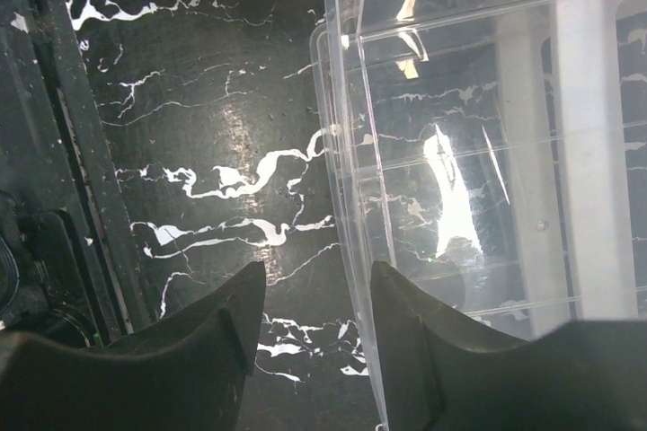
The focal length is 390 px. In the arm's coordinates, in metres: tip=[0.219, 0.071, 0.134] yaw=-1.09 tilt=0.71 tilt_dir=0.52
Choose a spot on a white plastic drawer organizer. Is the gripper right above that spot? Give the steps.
White plastic drawer organizer: at (510, 109)
Spot straight below the gripper: (322, 217)
Gap right in the image ≈ 0.123 m
Gap up in the image ≈ 0.071 m
Image right, in the arm's axes = (cos(yaw), sin(yaw)) = (cos(-1.09), sin(-1.09)) = (0.462, -0.887)
Image up, in the arm's axes = (-sin(yaw), cos(yaw)) = (0.887, 0.462)
Move = gap right · image right + gap up · image up = 0.123 · (0.462, -0.887) + 0.071 · (0.887, 0.462) = (0.120, -0.076) m
New position = tip + move = (0.219, 0.071) + (0.120, -0.076) = (0.339, -0.005) m
Length of the move = √(0.120² + (-0.076)²) = 0.142 m
Lined up (within 0.02 m)? 0.142 ≥ 0.02, so no
